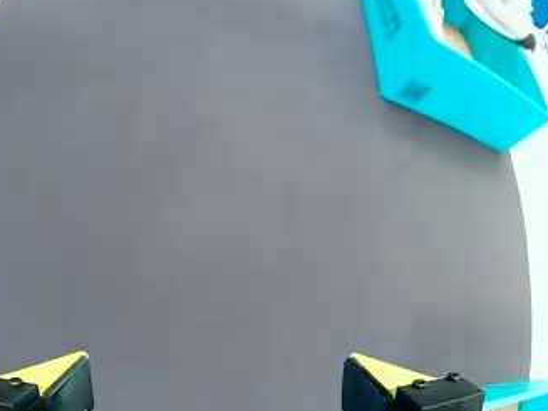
Is the spot at pixel column 82, row 336 or is the spot at pixel column 47, row 171 the farther one from the camera?
The spot at pixel column 47, row 171
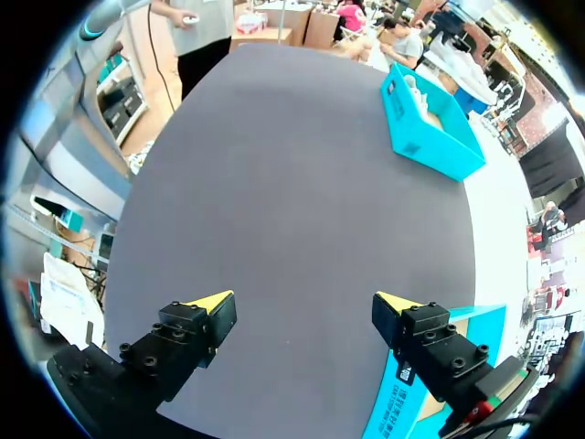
Is the spot at pixel column 408, row 334 or is the spot at pixel column 320, row 162 the farther one from the camera?
The spot at pixel column 320, row 162
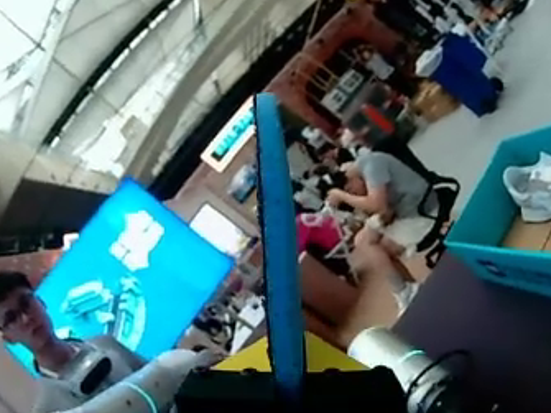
Is the spot at pixel column 339, row 88 or is the spot at pixel column 400, row 290 the farther one from the camera?
The spot at pixel column 339, row 88
